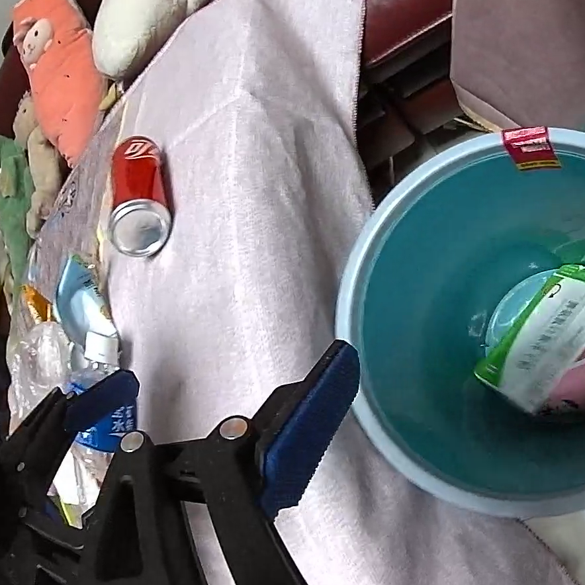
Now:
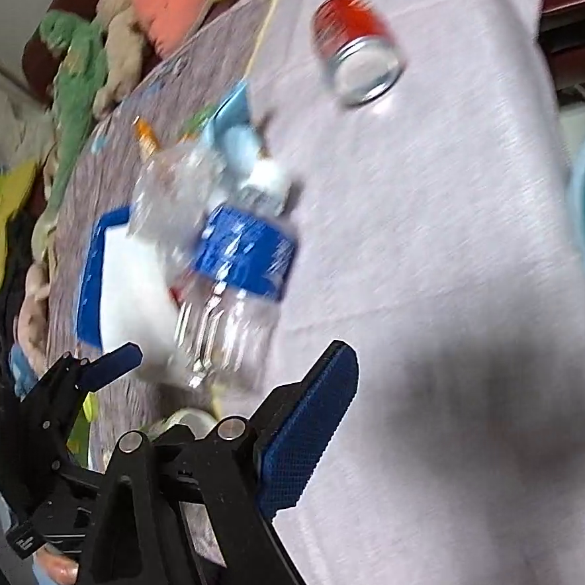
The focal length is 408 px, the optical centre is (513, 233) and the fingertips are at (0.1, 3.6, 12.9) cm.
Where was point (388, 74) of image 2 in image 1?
[159, 226]
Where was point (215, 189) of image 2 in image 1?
[68, 361]
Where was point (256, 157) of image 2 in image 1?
[94, 320]
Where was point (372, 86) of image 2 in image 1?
[150, 241]
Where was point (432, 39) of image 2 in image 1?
[195, 171]
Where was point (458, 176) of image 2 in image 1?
[208, 339]
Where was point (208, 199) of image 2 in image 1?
[64, 372]
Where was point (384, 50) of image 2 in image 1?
[148, 207]
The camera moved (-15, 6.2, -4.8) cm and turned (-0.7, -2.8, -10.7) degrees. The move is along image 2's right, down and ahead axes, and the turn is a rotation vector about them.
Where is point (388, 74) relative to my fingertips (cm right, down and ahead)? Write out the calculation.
Same point in image 1: (159, 226)
Lens distortion: too large to triangulate
Depth by eye ~ 27.5 cm
Right of the camera ~ -9.3 cm
Down from the camera ~ -11.8 cm
Offset = (right, down, depth) - fingertips = (-9.3, -11.8, 27.5) - (0.1, 3.6, 12.9) = (-9.4, -15.4, 14.6) cm
Between the fingers? no
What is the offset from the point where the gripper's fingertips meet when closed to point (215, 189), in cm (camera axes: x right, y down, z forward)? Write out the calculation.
Same point in image 1: (68, 361)
Lens distortion: too large to triangulate
Depth by eye ~ 21.9 cm
Right of the camera ~ -20.0 cm
Down from the camera ~ -3.0 cm
Offset = (right, down, depth) - fingertips = (-20.0, -3.0, 21.9) - (0.1, 3.6, 12.9) = (-20.1, -6.6, 9.0) cm
Between the fingers? no
